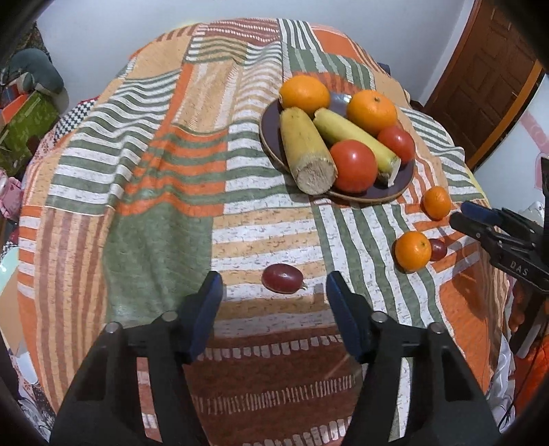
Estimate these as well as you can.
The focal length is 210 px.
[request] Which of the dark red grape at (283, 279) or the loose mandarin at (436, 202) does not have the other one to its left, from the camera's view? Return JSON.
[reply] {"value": "the dark red grape"}
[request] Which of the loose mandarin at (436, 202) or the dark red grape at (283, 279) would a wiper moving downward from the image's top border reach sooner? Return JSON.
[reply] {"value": "the loose mandarin"}
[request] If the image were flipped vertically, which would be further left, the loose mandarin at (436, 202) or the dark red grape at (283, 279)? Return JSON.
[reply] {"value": "the dark red grape"}
